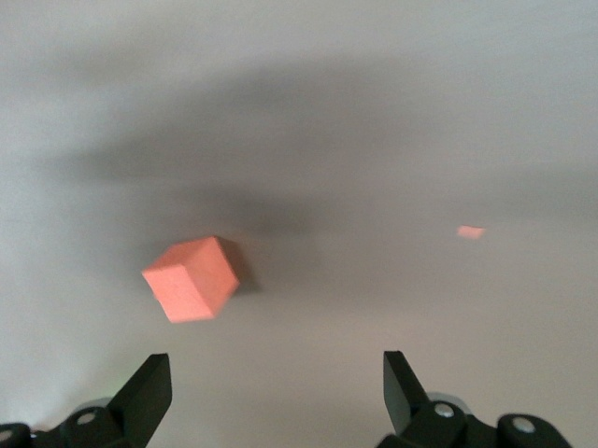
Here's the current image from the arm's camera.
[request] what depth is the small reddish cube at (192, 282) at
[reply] Close to 0.330 meters.
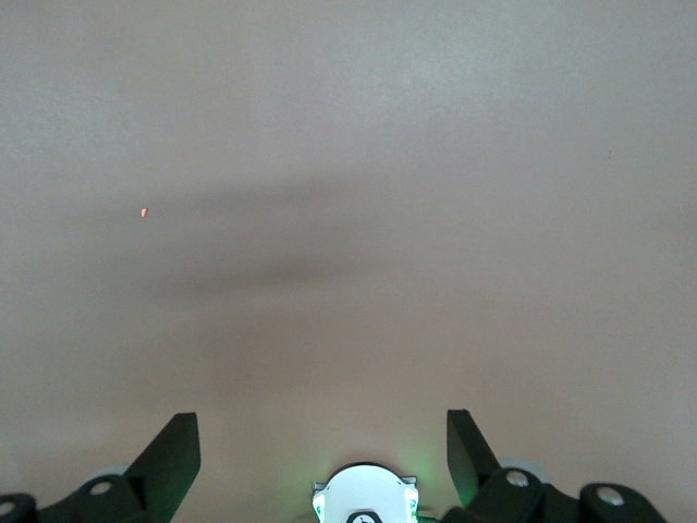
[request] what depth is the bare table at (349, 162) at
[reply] Close to 0.573 meters.
